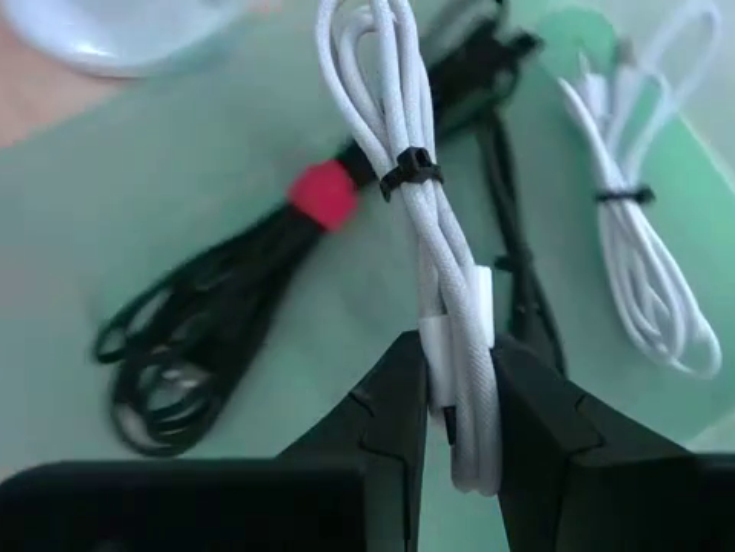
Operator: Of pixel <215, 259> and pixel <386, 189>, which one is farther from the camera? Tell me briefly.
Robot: pixel <215, 259>
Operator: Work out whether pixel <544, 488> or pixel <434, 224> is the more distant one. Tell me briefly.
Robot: The farther one is pixel <434, 224>.
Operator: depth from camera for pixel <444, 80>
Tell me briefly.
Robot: Somewhere near 16.7 centimeters.
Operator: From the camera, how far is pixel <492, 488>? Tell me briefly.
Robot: About 8.6 centimeters.
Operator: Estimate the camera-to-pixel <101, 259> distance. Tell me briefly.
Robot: Approximately 19.2 centimeters.
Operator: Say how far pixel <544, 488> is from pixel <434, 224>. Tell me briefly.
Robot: Close to 4.9 centimeters.
